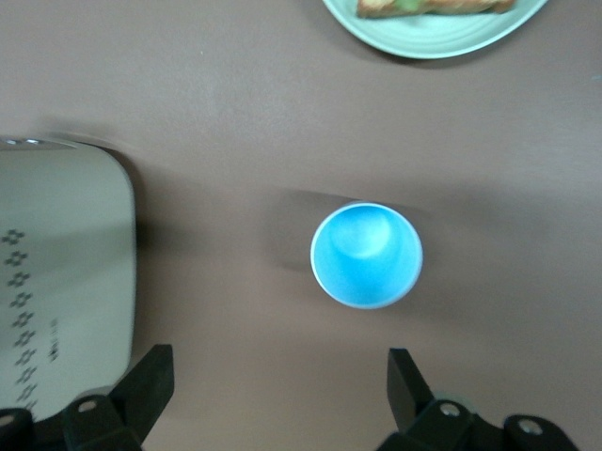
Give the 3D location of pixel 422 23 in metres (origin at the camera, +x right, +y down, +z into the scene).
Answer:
(0.094, -0.164, 0.288)

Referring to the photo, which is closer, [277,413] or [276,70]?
[276,70]

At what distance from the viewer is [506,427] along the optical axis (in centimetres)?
9.7

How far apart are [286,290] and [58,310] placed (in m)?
0.187

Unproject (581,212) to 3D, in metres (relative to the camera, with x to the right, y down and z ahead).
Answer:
(0.241, -0.015, 0.313)

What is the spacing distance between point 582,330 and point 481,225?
14.0 cm

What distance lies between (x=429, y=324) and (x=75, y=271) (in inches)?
12.06

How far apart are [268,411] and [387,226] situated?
0.237 meters

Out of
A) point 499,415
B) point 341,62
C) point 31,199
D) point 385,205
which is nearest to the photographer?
point 31,199

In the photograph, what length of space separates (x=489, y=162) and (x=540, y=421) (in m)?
0.260

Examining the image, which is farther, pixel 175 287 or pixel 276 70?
pixel 175 287

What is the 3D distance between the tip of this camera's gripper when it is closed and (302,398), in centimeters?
24.8

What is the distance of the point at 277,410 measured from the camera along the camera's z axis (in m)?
0.389

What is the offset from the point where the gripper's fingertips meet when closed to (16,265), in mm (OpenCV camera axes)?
(-159, -41, 49)

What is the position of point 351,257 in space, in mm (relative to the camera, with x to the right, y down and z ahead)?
(44, 26, 340)

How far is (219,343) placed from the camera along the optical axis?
1.242ft

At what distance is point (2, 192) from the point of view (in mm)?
206

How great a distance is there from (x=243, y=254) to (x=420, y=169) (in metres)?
0.182

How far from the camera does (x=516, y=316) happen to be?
33.9 centimetres

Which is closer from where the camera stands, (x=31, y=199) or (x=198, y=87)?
(x=31, y=199)

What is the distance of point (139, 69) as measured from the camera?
32.4 centimetres

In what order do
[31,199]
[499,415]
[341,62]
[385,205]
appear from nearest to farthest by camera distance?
[31,199] < [341,62] < [385,205] < [499,415]

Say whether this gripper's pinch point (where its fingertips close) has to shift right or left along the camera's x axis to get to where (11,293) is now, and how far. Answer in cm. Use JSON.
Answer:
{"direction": "left", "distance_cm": 16.1}

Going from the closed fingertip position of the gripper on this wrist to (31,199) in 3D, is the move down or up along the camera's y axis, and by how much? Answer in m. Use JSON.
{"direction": "up", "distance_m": 0.081}

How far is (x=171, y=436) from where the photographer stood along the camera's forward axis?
1.351 feet

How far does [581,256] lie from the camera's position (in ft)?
1.054

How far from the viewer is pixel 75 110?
0.338 metres
